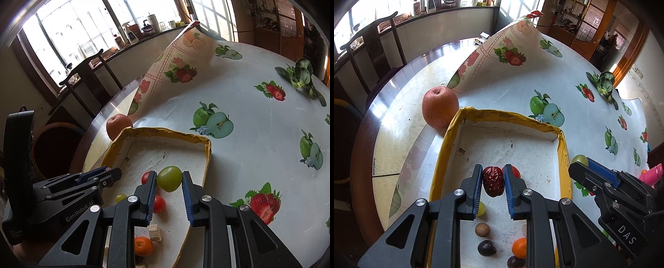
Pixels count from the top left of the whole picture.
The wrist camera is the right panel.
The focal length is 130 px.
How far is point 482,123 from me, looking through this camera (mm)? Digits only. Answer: 212
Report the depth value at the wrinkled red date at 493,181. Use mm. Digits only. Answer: 108
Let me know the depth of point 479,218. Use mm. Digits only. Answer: 156
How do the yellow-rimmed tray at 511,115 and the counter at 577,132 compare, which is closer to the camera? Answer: yellow-rimmed tray
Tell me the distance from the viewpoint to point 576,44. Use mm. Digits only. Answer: 1380
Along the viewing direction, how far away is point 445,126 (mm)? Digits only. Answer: 206
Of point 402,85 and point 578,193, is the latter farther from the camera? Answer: no
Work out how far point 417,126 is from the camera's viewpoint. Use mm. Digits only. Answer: 249
